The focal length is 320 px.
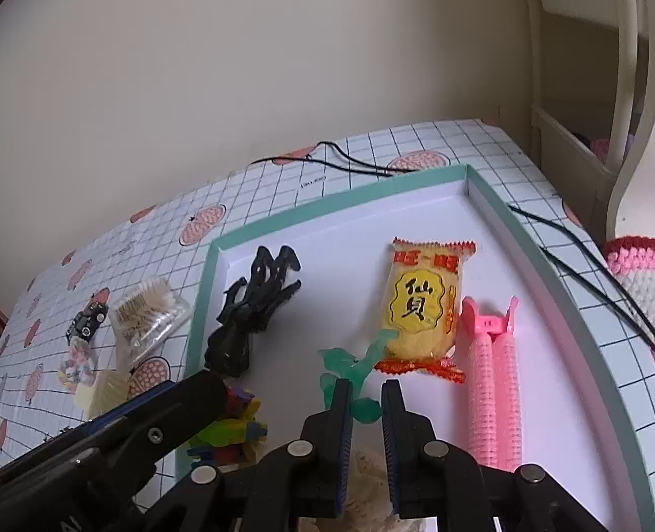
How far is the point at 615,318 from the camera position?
0.133 m

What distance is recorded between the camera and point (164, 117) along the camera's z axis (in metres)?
0.401

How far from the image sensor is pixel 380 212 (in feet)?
0.828

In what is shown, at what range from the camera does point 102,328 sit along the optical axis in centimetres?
29.6

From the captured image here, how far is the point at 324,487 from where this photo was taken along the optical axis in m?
0.063

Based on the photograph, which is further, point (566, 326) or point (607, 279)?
point (607, 279)

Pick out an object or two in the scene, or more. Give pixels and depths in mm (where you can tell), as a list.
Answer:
- shallow white tray [536, 272]: 158 mm
- green see-through toy [366, 409]
- pink ribbed clip [493, 384]: 120 mm
- yellow snack packet [421, 313]: 151 mm

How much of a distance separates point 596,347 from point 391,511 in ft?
0.401

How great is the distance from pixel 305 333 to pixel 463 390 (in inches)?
4.03

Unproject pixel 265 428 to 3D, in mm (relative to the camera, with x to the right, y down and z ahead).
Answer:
(-37, 88, 156)

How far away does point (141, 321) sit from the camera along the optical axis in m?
0.229

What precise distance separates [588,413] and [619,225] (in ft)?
0.483

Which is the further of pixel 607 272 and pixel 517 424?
pixel 607 272

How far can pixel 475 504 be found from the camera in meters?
0.047

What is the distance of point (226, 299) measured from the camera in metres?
0.216

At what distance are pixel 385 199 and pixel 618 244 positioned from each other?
0.623 feet

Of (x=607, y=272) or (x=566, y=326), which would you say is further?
(x=607, y=272)

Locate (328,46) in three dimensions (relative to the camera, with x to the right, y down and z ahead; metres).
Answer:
(-0.008, -0.286, 0.337)
